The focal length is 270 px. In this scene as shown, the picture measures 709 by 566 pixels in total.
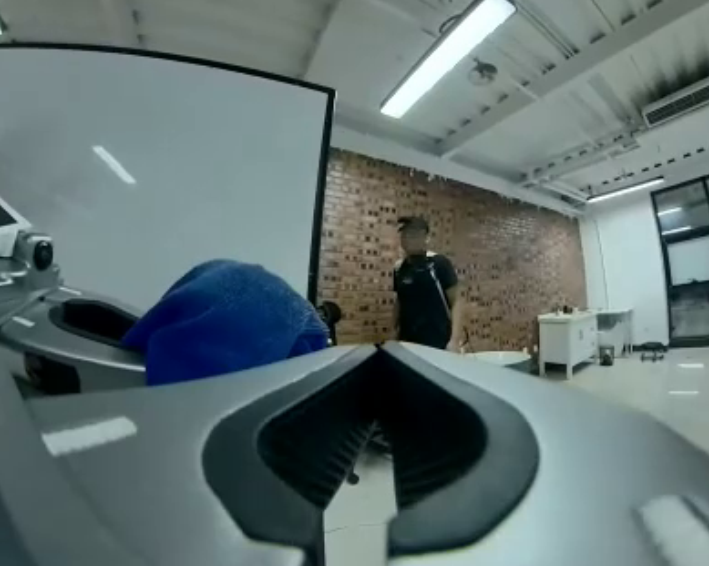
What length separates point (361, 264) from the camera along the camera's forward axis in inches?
96.71

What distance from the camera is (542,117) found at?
2092 mm

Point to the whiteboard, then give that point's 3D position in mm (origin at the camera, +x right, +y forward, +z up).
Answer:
(135, 173), at (-528, 538, 230)

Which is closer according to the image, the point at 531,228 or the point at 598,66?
the point at 598,66

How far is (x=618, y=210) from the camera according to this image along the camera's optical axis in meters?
3.30

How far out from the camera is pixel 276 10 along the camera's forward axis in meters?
1.22

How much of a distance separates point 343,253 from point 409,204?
0.93m

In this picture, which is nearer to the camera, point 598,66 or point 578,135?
point 598,66

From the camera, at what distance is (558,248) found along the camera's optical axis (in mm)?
3920

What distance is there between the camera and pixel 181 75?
55.5cm

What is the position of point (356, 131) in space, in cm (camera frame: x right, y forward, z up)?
(-0.2, 255.0, 153.8)

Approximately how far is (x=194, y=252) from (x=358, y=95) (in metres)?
2.14

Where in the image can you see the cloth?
(226,317)

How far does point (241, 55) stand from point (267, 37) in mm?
289

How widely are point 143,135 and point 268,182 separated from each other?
1.150 ft

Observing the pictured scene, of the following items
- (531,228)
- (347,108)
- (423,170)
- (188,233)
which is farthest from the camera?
(531,228)

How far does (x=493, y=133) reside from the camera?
2461mm

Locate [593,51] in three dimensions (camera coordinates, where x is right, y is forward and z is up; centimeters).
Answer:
(181.7, 116.7, 164.9)

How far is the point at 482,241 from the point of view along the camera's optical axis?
10.441 ft
